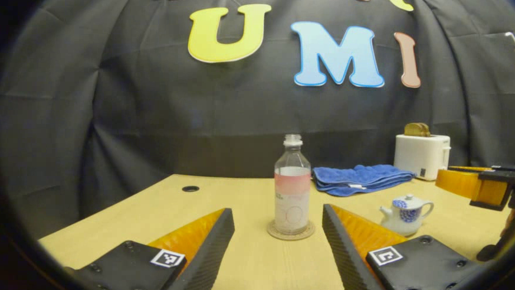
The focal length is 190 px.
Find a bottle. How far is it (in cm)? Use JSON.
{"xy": [292, 189], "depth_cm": 30.6}
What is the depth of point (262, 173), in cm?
66.8
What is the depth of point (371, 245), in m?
0.075
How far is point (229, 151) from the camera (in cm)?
66.3
